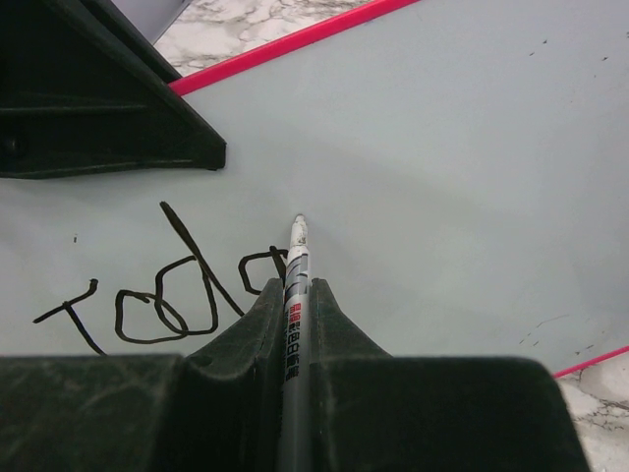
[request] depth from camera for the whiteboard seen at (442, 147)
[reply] Estimated at 18.1 cm.
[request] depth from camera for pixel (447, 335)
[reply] Estimated at 25.6 cm.
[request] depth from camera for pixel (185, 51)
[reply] Estimated at 59.0 cm.
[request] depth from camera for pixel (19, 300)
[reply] Estimated at 18.3 cm.
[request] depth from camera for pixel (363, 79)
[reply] Estimated at 15.7 cm.
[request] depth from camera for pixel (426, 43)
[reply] Estimated at 15.4 cm.
